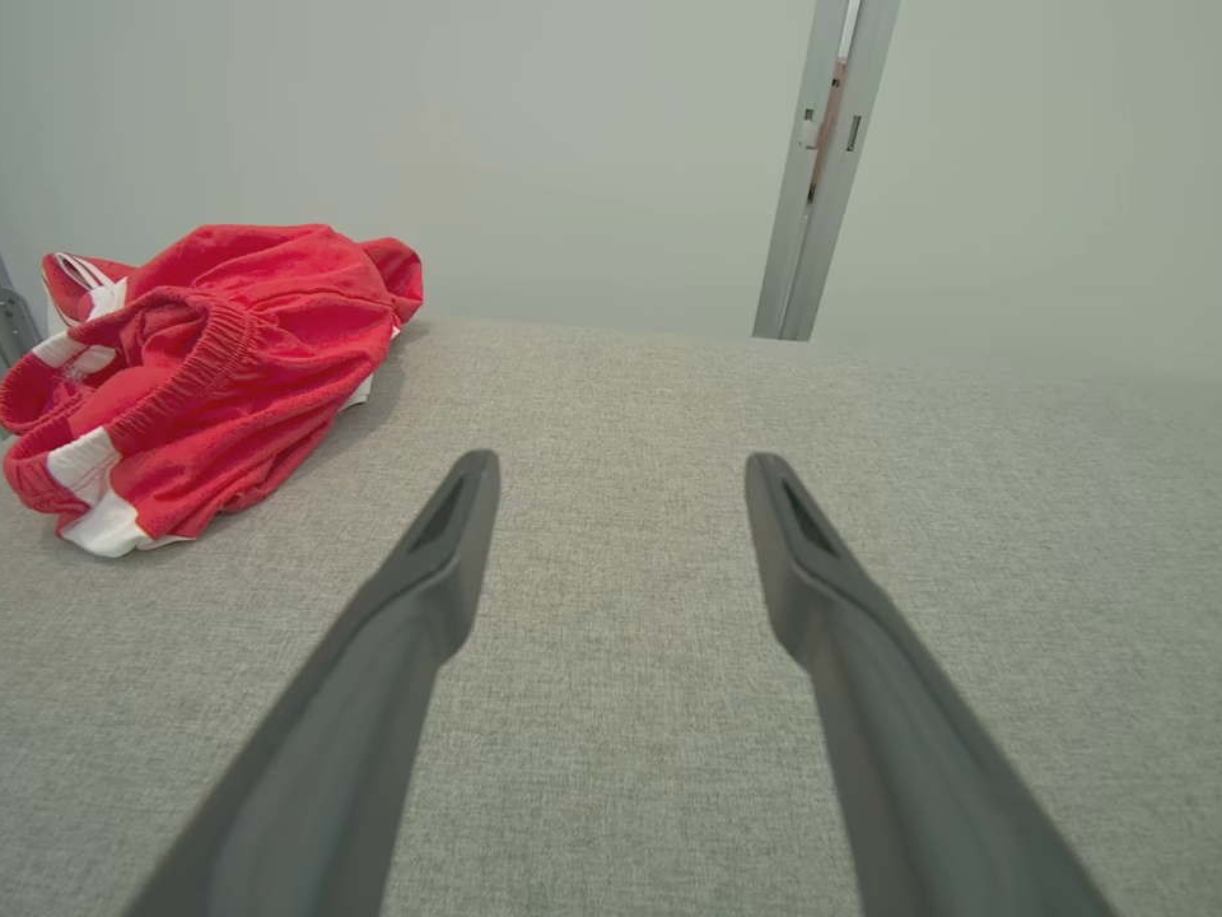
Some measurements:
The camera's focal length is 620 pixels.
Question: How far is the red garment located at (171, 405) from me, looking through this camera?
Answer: approx. 0.245 meters

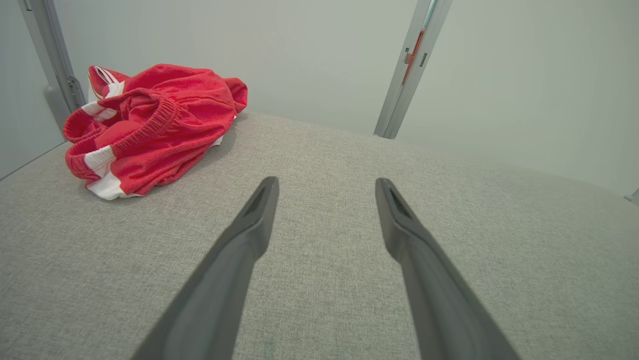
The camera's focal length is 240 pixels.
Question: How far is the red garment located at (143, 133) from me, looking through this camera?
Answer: approx. 0.227 meters

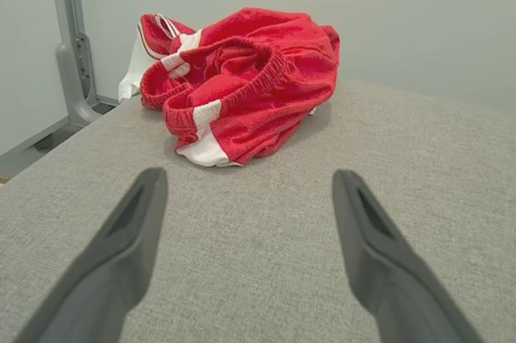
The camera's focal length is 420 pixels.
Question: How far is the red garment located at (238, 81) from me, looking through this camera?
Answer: approx. 0.342 meters

